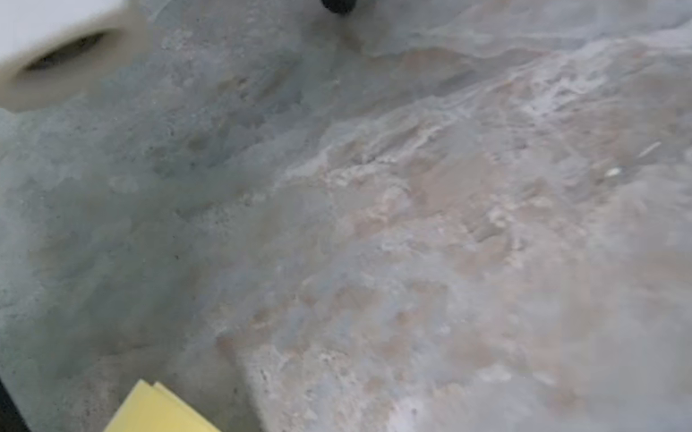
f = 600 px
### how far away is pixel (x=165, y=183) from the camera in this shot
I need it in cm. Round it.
20 centimetres.

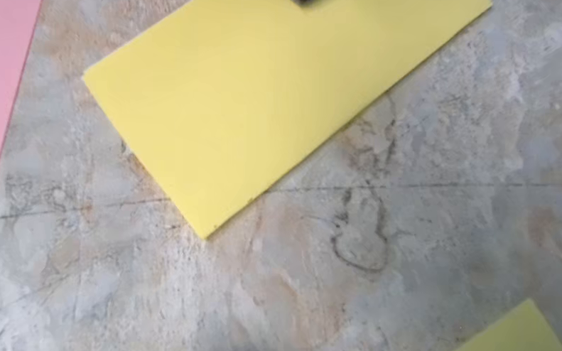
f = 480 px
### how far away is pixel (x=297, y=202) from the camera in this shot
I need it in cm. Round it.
13 centimetres.

